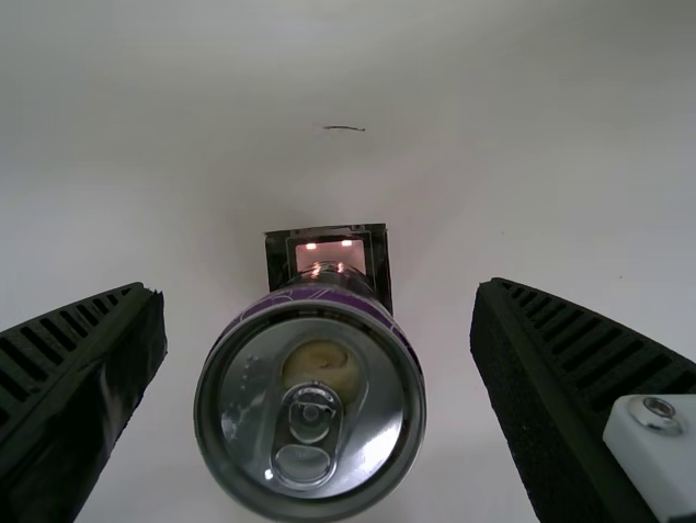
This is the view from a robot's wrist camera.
How far does the spot at <454, 191> lie from the point of view of this shot?
Answer: 248 mm
How far does the spot at <331, 321> lie from the point of view of this shot?
Answer: 100 mm
How far does the spot at <392, 240> lie from the point of view of this shot?
Answer: 250 mm
